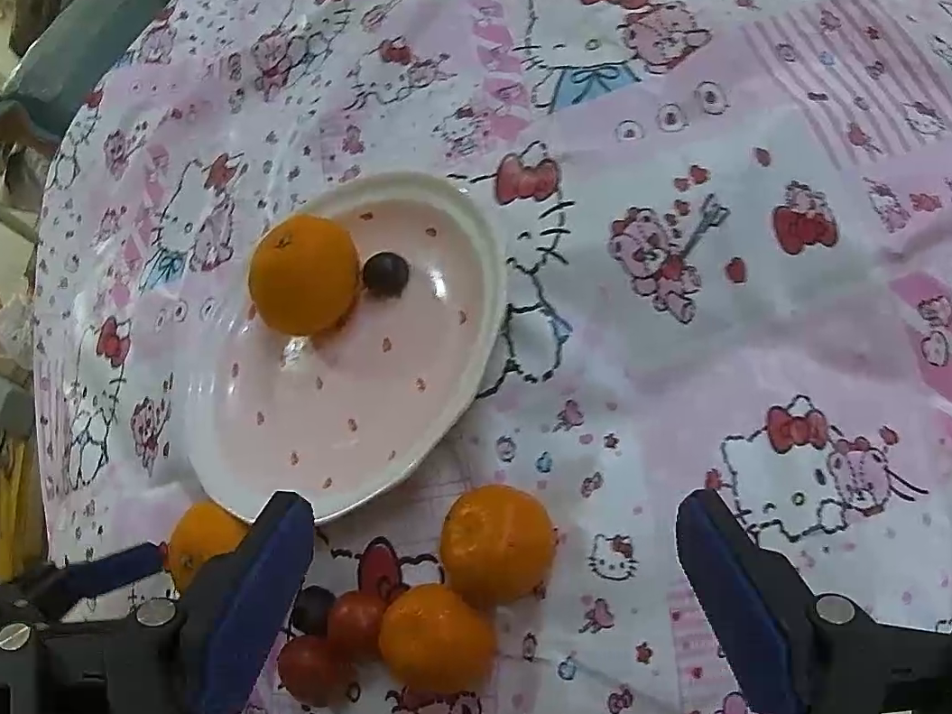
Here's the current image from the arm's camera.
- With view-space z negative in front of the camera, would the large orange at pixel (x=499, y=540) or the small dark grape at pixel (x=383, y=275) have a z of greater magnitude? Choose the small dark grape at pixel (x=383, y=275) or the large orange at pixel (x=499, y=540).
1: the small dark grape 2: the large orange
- 1
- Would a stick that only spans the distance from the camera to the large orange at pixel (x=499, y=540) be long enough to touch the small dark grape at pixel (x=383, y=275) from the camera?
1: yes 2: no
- 2
